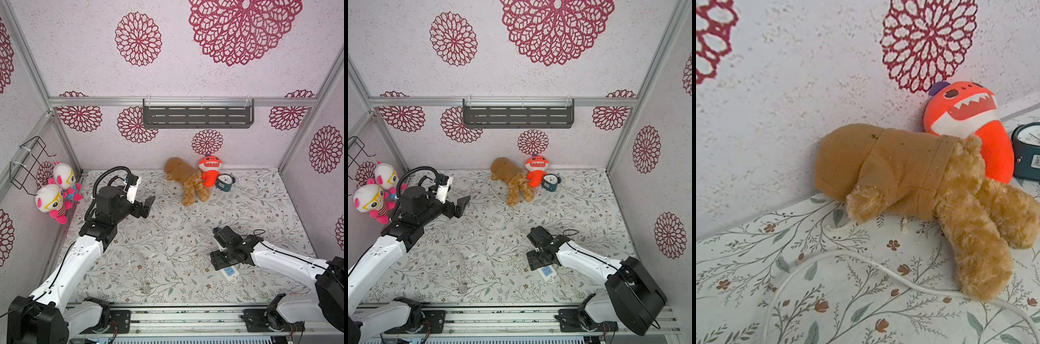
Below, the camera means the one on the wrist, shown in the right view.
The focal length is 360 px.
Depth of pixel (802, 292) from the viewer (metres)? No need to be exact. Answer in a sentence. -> Looking through the camera, pixel (802, 292) is about 0.43m away.
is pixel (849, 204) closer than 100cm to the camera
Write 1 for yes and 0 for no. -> 1
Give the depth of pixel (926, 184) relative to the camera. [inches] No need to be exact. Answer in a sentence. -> Seen from the camera, pixel (926, 184) lies at a depth of 16in.
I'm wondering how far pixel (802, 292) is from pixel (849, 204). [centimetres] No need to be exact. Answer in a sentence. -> As the crow flies, pixel (849, 204) to pixel (802, 292) is 12cm.
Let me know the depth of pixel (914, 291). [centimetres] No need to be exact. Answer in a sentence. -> Seen from the camera, pixel (914, 291) lies at a depth of 41cm.
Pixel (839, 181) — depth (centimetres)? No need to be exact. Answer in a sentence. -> From where the picture was taken, pixel (839, 181) is about 47cm away.
